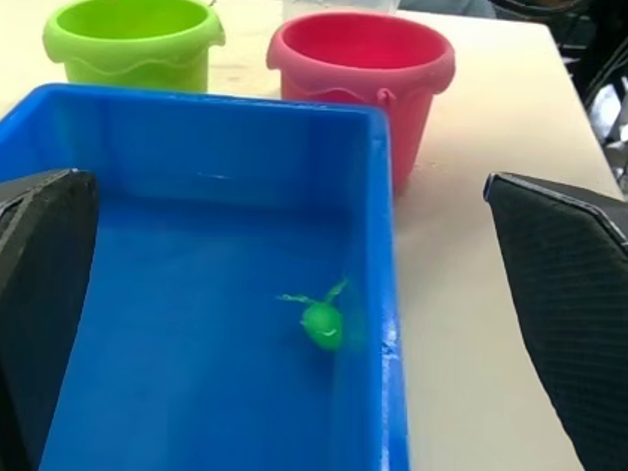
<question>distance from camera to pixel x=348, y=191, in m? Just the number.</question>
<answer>0.316</answer>
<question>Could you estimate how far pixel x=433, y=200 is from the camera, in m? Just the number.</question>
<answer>0.375</answer>
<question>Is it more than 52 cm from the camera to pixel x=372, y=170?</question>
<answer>No</answer>
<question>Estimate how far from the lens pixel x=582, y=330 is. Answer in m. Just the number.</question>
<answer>0.077</answer>
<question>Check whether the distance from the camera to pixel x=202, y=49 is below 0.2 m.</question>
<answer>No</answer>
